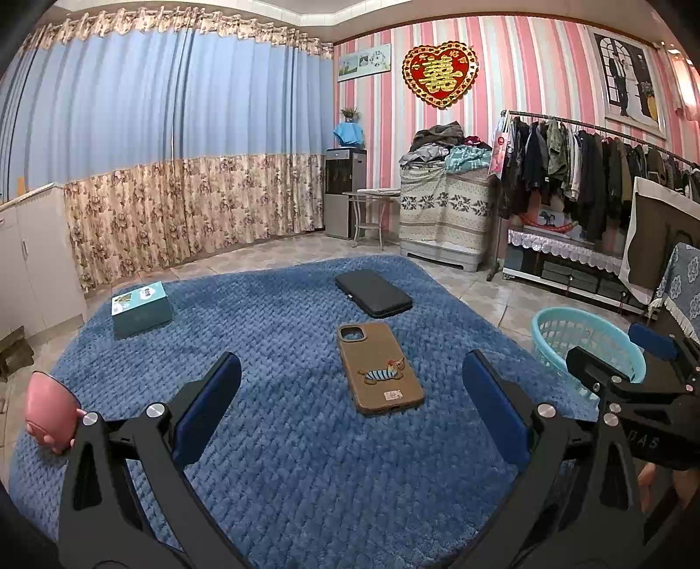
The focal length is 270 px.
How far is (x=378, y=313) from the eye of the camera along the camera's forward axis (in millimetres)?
416

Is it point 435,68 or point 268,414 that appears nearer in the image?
point 268,414

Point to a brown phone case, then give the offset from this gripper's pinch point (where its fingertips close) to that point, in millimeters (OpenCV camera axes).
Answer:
(379, 369), offset (34, 68, 166)

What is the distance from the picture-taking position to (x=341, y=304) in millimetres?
456

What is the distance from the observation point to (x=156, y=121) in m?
1.556

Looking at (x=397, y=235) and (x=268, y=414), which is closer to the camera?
(x=268, y=414)

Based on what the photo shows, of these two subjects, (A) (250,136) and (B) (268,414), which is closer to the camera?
(B) (268,414)

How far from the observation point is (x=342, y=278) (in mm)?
520

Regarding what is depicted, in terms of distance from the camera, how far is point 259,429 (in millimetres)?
219

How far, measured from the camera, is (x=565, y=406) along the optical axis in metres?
0.211

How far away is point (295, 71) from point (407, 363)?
3279 mm

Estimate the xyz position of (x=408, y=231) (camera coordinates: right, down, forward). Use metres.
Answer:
(0.517, -0.418, 2.338)

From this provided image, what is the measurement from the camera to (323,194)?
312.8 cm

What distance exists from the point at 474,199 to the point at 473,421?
78.73 inches

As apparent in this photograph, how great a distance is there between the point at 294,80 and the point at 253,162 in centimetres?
111.4

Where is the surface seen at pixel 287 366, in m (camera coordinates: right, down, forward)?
(-0.076, 0.105, 0.309)

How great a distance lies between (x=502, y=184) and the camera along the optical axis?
1661 mm

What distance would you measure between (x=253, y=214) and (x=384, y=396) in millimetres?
2732

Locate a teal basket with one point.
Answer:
[586,342]
